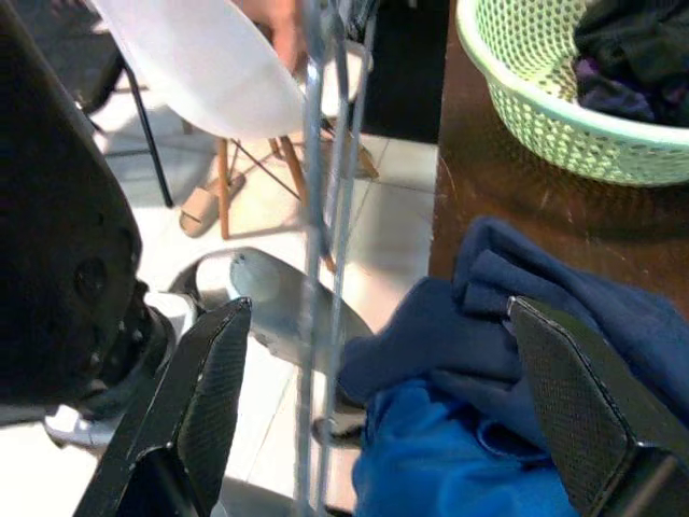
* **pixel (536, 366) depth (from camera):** 10 cm
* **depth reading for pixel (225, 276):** 42 cm
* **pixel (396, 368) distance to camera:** 25 cm
